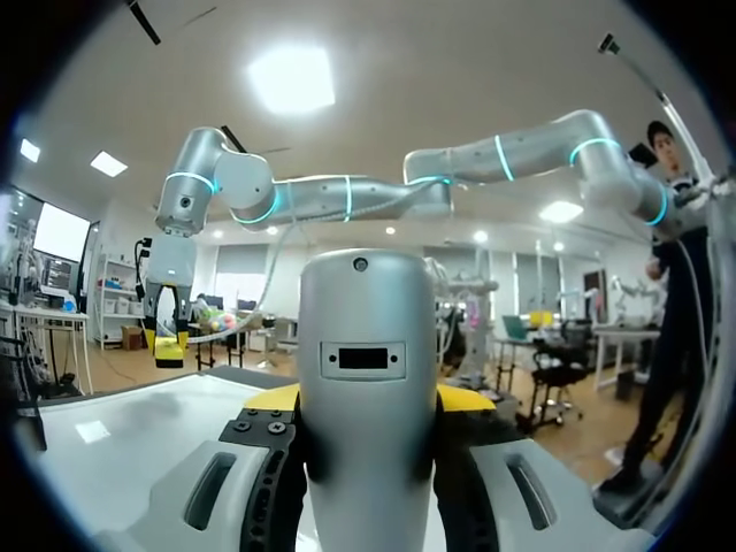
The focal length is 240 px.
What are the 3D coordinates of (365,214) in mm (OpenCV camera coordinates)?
(-17, -141, 473)

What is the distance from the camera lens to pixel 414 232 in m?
4.675

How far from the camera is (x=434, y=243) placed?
5189mm

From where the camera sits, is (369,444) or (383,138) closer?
(369,444)

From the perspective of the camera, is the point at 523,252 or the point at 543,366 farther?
the point at 523,252

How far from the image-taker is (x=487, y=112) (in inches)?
62.92

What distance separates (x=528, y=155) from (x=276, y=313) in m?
5.233

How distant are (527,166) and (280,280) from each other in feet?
17.009

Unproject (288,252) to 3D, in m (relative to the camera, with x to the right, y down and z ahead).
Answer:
(-1.874, -0.710, 5.073)

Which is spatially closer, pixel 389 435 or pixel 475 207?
pixel 389 435

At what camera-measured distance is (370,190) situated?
455mm

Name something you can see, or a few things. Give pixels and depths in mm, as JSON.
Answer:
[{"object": "probe", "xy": [369, 390], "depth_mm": 68}]

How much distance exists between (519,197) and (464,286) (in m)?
2.337

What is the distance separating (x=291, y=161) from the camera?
2.537m

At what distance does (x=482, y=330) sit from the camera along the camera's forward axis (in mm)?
1877

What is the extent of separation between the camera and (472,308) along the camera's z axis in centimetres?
193.6

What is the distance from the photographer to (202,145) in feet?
0.942

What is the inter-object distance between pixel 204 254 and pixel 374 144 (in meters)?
4.863
